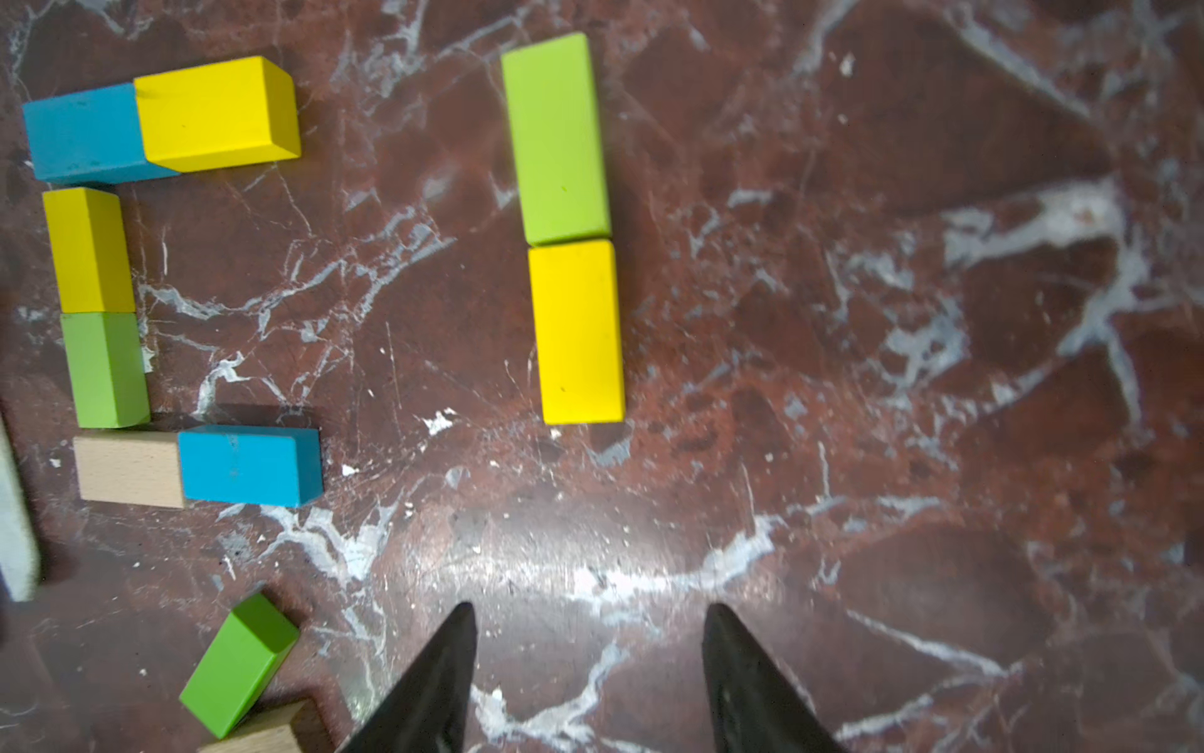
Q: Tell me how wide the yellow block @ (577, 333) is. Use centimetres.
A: The width across the yellow block @ (577, 333) works out to 3.1 cm.
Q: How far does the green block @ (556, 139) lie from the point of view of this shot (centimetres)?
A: The green block @ (556, 139) has a depth from the camera of 14.6 cm.
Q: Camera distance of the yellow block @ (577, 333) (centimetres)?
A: The yellow block @ (577, 333) is at a depth of 15.3 cm.
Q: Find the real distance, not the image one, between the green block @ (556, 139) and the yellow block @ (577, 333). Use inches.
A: The distance separating the green block @ (556, 139) and the yellow block @ (577, 333) is roughly 2.5 in.
